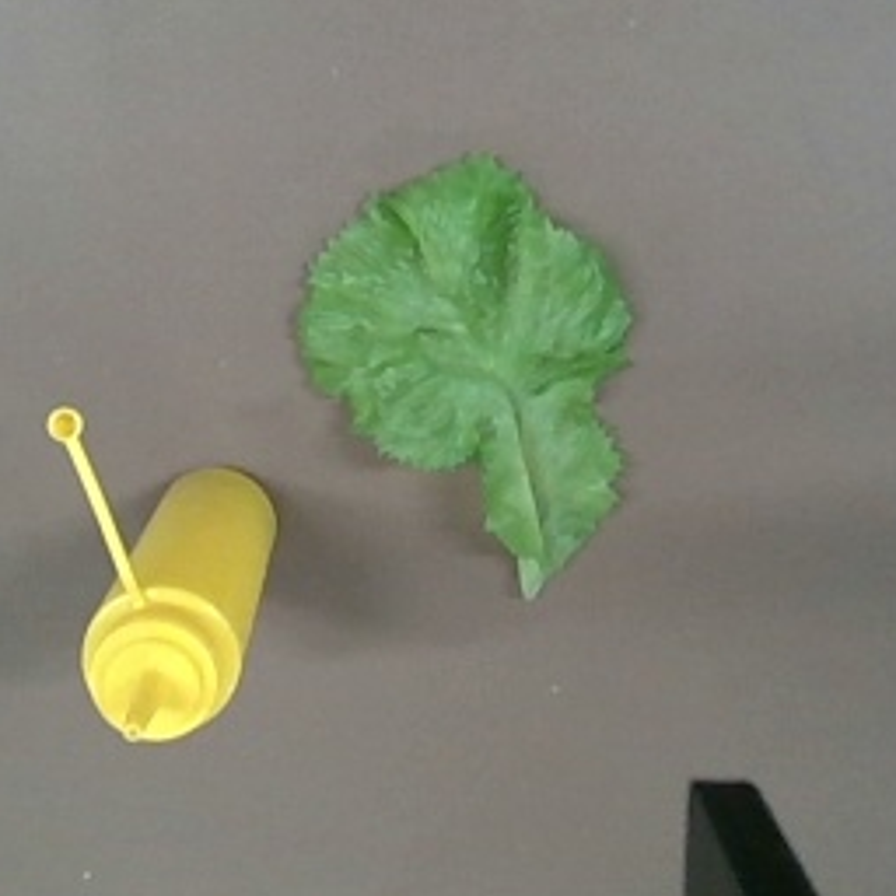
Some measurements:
For an observer opposite the camera and looking at it, does the yellow squeeze bottle located at [166, 642] appear to the right of the green lettuce leaf located at [463, 320]?
Answer: Yes
If a strip of tape covers one side edge of the picture far enough to hide the green lettuce leaf located at [463, 320] but not the yellow squeeze bottle located at [166, 642], which edge is it on: right or left?
Answer: Right
